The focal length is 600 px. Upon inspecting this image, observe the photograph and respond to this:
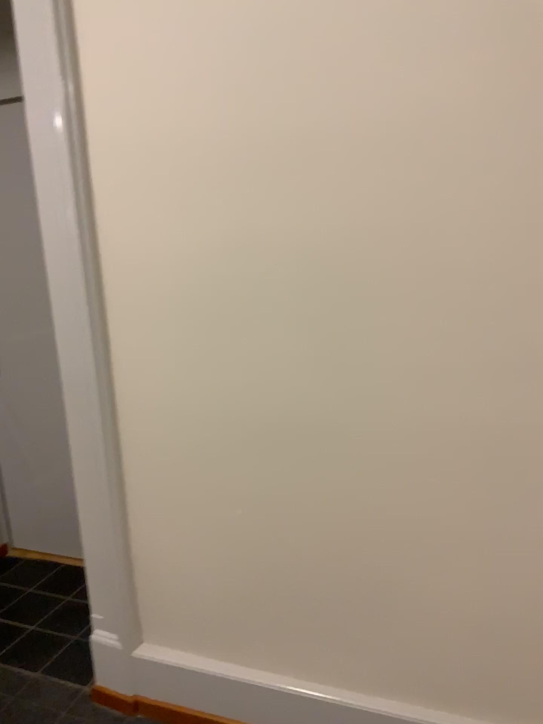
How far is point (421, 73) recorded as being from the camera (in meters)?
1.23

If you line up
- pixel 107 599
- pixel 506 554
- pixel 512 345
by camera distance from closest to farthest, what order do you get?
pixel 512 345
pixel 506 554
pixel 107 599

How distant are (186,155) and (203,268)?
27 centimetres

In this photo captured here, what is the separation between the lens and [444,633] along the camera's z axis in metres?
1.46

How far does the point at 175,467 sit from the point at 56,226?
2.34 feet

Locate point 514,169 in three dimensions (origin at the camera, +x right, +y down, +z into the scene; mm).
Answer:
(488, -368, 1197)

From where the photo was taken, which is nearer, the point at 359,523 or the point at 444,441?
the point at 444,441

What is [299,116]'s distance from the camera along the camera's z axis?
52.5 inches

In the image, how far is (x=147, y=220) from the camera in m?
1.53

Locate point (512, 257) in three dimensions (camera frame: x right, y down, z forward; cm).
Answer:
(50, -20, 123)

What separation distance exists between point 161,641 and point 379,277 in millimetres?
1291

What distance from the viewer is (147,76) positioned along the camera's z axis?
145 cm

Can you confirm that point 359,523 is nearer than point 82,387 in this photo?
Yes

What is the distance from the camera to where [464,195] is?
49.0 inches

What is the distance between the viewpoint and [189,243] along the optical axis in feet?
4.92

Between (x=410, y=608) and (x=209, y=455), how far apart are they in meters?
0.63

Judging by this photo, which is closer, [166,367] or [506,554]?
[506,554]

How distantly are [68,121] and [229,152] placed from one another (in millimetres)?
435

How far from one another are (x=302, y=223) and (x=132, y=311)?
53 centimetres

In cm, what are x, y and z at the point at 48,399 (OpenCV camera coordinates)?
(-98, 20, 264)

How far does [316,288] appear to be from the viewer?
1.40 metres

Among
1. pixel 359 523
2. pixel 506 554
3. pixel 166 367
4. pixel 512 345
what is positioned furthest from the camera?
pixel 166 367

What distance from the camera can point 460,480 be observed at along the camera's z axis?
1.37 metres
